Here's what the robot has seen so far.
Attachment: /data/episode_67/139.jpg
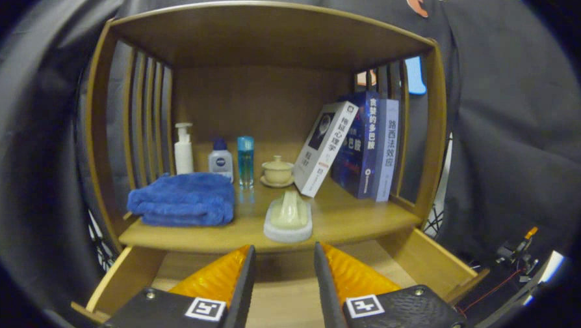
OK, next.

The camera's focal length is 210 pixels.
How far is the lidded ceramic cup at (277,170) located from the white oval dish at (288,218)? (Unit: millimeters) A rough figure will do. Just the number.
232
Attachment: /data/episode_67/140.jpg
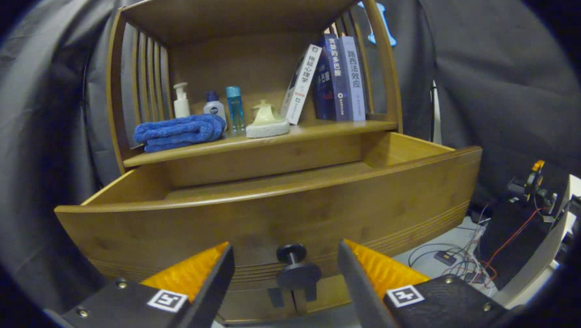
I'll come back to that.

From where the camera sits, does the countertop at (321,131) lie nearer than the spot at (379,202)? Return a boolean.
False
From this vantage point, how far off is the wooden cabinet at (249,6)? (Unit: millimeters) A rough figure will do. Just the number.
392
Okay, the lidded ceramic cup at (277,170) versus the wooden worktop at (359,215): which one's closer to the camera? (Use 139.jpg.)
wooden worktop
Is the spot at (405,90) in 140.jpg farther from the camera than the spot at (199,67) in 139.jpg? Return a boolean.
True
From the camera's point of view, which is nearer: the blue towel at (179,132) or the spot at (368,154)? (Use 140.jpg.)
blue towel at (179,132)
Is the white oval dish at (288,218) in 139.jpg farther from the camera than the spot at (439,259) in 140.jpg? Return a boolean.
False
